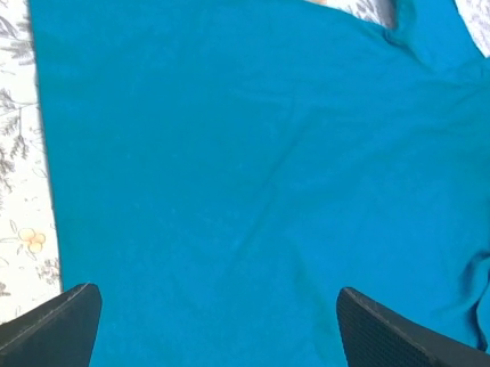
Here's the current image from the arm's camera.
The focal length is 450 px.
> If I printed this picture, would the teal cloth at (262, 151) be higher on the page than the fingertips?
yes
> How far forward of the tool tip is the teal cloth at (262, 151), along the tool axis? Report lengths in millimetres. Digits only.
222
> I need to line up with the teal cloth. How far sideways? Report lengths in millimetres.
right by 37
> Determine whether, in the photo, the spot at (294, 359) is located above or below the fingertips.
below
